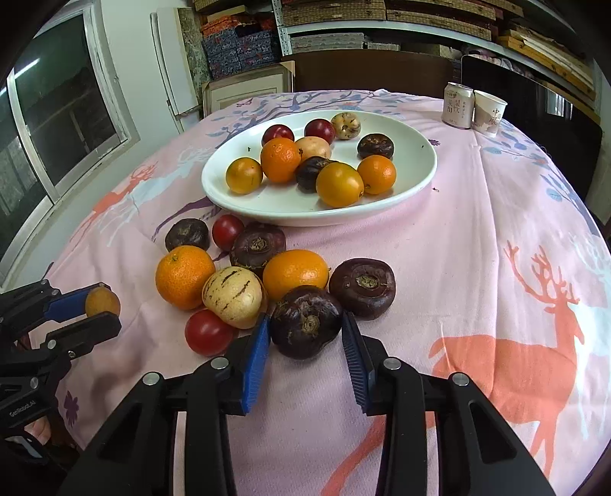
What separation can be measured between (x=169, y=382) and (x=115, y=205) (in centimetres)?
38.5

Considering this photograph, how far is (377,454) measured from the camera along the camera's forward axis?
0.273 feet

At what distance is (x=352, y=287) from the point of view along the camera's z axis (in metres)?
0.134

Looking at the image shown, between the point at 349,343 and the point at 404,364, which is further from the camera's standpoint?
the point at 349,343

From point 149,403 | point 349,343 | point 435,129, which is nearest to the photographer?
point 149,403

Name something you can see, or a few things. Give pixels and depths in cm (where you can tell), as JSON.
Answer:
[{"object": "dark water chestnut", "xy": [306, 322]}, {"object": "white plate", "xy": [267, 212], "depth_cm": 16.2}, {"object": "striped melon", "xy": [233, 298], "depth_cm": 12.0}]

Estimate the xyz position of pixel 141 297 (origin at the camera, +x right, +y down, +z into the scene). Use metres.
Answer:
(-0.149, 0.033, 0.171)

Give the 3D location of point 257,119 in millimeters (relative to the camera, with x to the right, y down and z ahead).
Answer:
(-110, -313, 446)

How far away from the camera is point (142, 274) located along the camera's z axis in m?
0.189

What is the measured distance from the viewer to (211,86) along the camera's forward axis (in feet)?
3.674

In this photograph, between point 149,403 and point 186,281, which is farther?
point 186,281

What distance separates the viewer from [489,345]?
0.108 m

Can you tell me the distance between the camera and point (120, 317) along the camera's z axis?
0.521 feet

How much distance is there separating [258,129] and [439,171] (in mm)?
256

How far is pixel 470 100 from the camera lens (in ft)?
0.938

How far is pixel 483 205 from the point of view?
0.621 feet

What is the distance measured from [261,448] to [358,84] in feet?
4.380

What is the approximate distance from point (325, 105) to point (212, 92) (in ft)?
3.886
